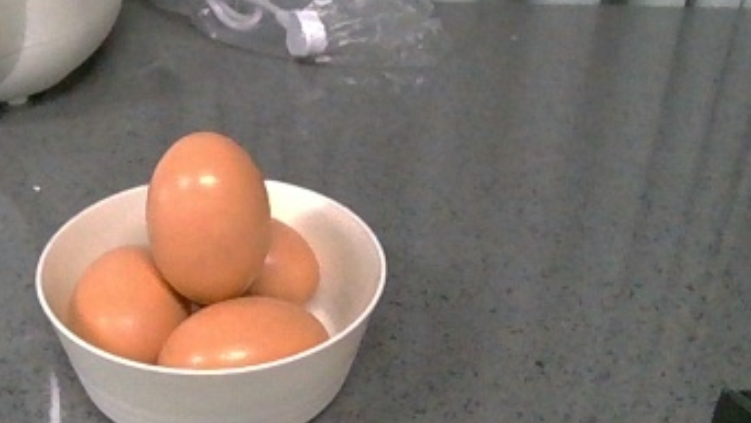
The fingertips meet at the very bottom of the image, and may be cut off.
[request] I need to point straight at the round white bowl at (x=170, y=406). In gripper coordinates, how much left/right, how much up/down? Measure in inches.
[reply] 1.5 inches to the left / 4.5 inches down
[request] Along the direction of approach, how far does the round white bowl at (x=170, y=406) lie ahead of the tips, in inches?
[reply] 5.1 inches
